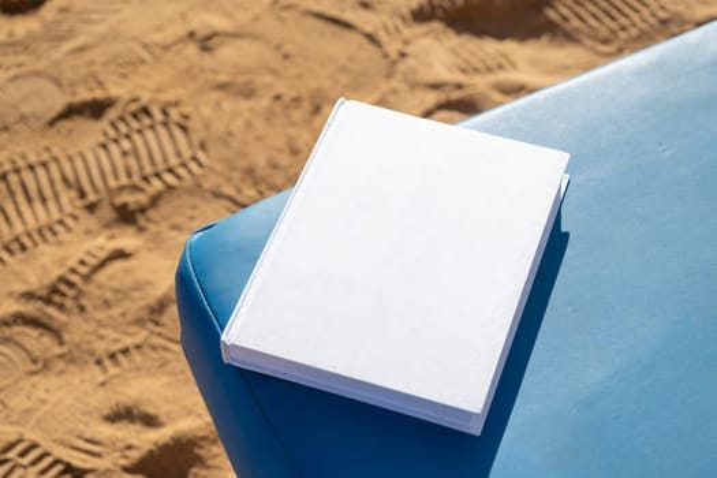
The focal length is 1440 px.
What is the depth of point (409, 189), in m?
0.982
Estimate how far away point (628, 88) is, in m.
1.050
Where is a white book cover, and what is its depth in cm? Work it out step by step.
Location: (399, 264)
Edge pixels: (292, 378), (516, 141)
Size in pixels = √((516 - 292)² + (378 - 141)²) = 326 px
True size ≈ 21.5 cm
Distance = focal length × true size / size in pixels = 1440 × 21.5 / 326 = 95.0 cm
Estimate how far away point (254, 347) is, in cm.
91.6
